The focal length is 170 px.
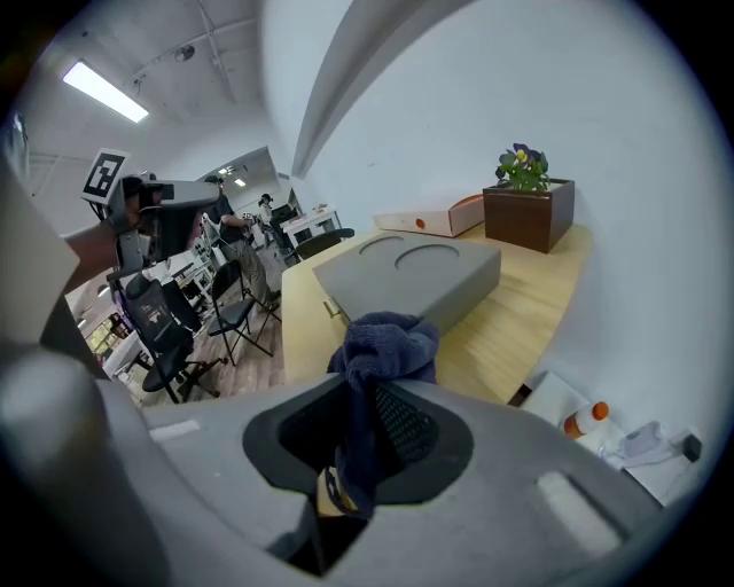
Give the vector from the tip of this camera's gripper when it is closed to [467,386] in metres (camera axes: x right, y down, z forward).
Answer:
(0.091, 0.025, 0.014)

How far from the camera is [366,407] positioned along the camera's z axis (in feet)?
0.311

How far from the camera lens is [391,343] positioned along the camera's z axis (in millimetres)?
104

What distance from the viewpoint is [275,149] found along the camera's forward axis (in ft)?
6.685

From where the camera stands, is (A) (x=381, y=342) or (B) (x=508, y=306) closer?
(A) (x=381, y=342)

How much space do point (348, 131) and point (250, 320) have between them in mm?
2085

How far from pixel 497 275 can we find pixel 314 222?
71.30 inches

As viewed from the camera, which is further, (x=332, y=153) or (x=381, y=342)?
(x=332, y=153)

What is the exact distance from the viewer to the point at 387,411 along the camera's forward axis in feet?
0.281

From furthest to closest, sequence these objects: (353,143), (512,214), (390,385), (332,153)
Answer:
(332,153), (353,143), (512,214), (390,385)

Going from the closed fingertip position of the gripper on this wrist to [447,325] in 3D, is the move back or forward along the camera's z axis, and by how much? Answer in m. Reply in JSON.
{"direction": "forward", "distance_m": 0.057}

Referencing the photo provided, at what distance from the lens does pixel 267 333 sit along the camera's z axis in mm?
1560

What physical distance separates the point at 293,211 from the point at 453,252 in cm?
303.2

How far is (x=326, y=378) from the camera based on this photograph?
9.6 centimetres

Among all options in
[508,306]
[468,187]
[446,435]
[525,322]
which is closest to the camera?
[446,435]

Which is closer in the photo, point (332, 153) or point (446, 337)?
point (446, 337)

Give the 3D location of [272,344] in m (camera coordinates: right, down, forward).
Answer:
(-0.815, 0.463, 1.392)

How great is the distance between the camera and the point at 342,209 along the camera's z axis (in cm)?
153.2

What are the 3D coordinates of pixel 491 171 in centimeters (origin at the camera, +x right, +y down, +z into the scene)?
(34.0, -32.5, 34.9)

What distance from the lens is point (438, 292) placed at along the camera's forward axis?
150 millimetres

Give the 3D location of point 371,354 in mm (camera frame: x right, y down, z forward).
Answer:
(4, 39, 103)

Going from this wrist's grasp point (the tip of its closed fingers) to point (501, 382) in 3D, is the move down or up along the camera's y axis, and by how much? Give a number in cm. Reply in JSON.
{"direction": "down", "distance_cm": 2.1}

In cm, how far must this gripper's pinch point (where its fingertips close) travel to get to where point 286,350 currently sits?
16.4

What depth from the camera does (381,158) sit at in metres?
0.708

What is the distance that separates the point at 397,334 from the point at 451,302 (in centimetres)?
7.7

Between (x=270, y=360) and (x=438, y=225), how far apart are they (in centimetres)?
145.6

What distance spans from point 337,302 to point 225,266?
1298 mm
